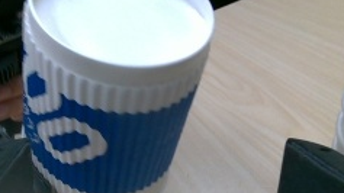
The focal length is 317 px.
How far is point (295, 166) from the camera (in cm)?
8.8
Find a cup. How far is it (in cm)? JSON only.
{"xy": [110, 106], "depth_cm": 9.7}
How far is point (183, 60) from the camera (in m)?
0.09
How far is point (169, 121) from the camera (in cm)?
10.9
